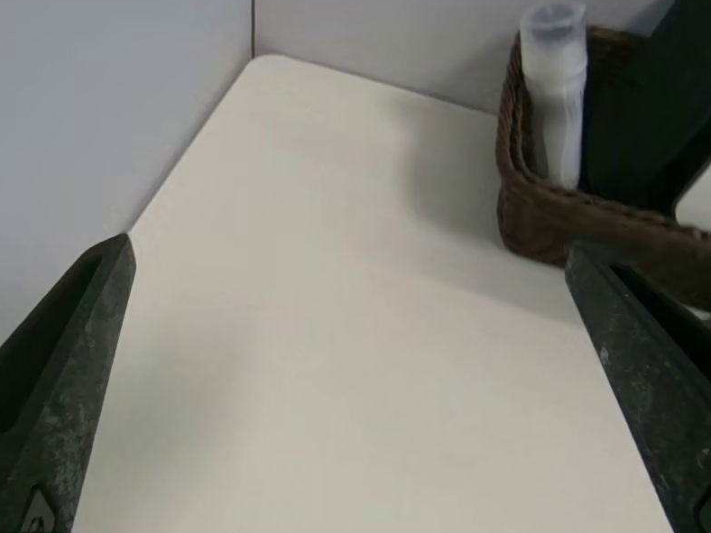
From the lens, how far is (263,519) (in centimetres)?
32.5

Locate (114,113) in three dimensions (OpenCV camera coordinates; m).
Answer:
(-0.159, -0.101, 0.370)

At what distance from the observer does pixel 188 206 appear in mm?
453

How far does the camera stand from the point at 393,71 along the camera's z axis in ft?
1.844

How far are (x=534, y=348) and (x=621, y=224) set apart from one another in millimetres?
105

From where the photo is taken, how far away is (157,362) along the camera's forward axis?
37.1 cm

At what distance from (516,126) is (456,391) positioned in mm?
184

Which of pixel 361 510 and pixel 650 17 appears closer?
pixel 361 510

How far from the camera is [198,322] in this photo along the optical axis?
39.4 cm

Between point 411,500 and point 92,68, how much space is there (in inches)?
12.44

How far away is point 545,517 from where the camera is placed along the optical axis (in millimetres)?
350

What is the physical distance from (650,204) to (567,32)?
0.570ft

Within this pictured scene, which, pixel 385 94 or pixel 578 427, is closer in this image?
pixel 578 427

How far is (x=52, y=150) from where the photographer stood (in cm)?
31.6

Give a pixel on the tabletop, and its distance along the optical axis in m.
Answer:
(359, 396), 0.378 m

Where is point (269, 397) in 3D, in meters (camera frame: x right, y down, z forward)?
(-0.056, 0.084, 0.369)

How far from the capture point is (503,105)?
0.418m

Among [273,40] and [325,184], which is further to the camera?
[273,40]
